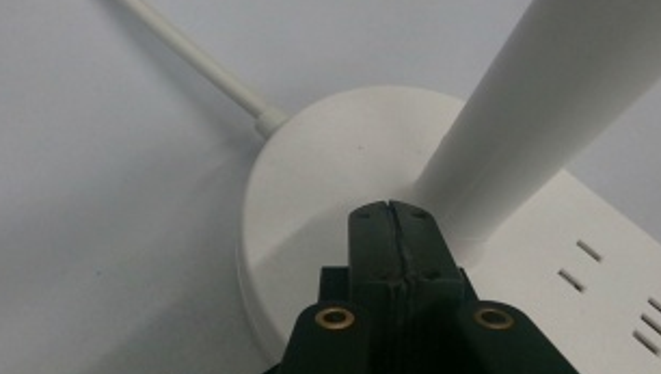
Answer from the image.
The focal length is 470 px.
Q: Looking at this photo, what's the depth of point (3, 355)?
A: Approx. 116 millimetres
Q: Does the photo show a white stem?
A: Yes
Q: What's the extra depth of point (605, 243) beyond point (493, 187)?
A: Approx. 40 millimetres
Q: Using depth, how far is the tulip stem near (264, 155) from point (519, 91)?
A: I can't find the tulip stem in this picture.
